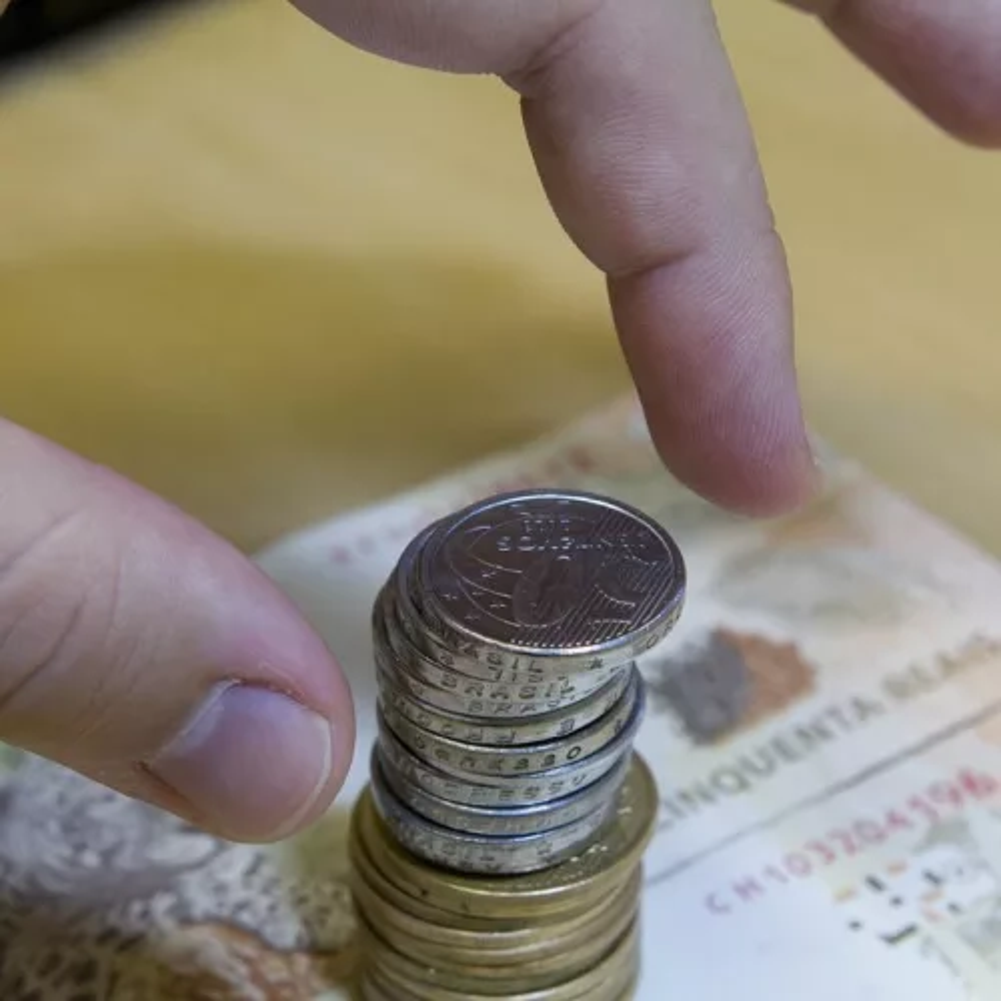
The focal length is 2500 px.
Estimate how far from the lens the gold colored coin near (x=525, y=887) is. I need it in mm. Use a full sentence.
The distance between the lens and the gold colored coin near (x=525, y=887) is 212 millimetres.

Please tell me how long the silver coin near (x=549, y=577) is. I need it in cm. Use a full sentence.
The longest side of the silver coin near (x=549, y=577) is approximately 2.2 centimetres.

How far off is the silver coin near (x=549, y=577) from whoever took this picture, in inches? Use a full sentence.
The silver coin near (x=549, y=577) has a depth from the camera of 8.1 inches.

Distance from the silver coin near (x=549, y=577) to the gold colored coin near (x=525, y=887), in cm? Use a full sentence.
The estimated distance from the silver coin near (x=549, y=577) to the gold colored coin near (x=525, y=887) is 2.8 centimetres.

